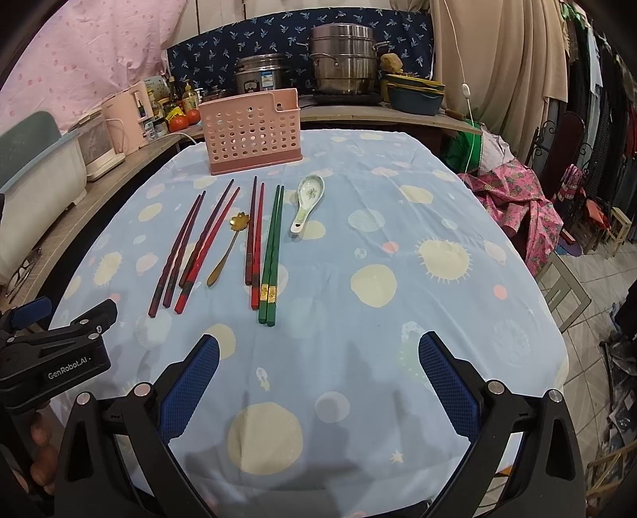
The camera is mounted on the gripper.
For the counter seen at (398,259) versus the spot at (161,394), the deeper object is the counter seen at (398,259).
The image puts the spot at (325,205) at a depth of 33 centimeters.
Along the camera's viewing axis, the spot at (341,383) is 17 centimeters out.
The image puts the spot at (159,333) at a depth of 20 centimeters.
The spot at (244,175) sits 41 centimeters from the camera.
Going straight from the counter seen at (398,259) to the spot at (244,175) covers 31 centimeters.
